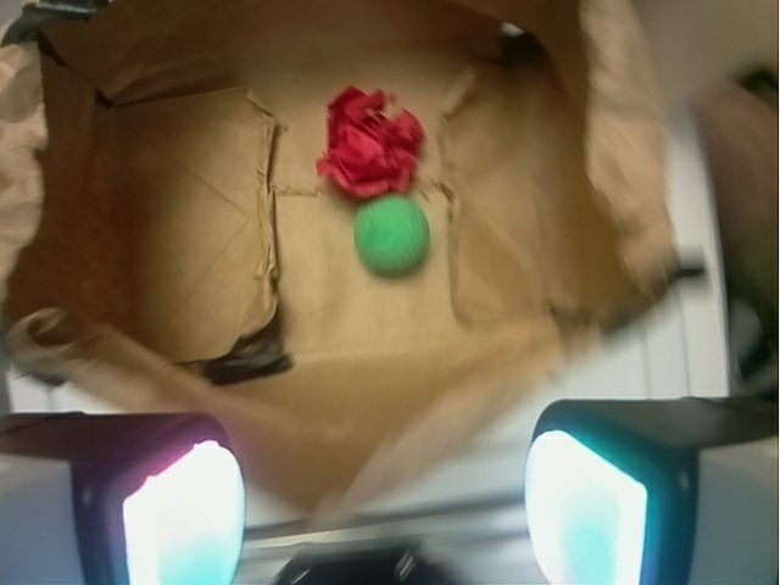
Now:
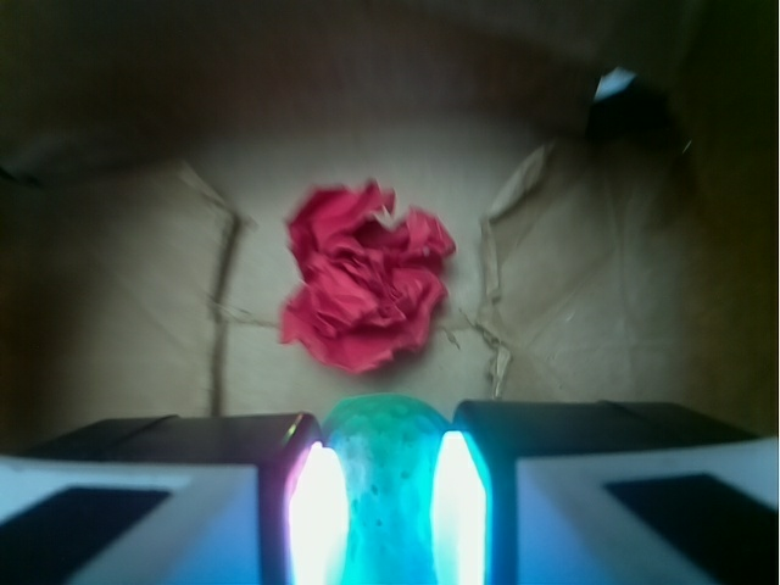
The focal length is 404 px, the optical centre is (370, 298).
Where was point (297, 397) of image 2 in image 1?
[329, 239]
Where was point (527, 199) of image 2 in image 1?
[468, 104]
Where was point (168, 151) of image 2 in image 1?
[221, 79]
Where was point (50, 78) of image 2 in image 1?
[150, 24]
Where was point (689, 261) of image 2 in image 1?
[565, 136]
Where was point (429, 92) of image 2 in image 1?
[401, 34]
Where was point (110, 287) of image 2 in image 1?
[188, 176]
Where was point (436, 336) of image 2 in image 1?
[414, 192]
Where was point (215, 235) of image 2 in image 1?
[262, 136]
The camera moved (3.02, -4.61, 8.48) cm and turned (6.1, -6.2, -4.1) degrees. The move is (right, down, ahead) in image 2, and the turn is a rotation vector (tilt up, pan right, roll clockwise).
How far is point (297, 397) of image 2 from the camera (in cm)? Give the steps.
In image 1: (329, 239)
Lens distortion: small
With the camera's turn undone = (329, 239) rotated by (-6.1, 6.2, 4.1) degrees = (376, 281)
Shift in y = 281 - 397 = -116 px
Pixels from centre = 281 - 298 = -17 px
Depth = (focal length * move down - pixels from centre * move ahead) / shift = (404 * (-4.61) - (-17) * 8.48) / (-116) = (-1862.44 - (-144.16)) / (-116) = -1718.28 / (-116) = 14.8 cm
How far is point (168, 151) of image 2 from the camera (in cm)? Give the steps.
In image 1: (221, 79)
Lens distortion: too large to triangulate
Estimated depth: about 15.9 cm
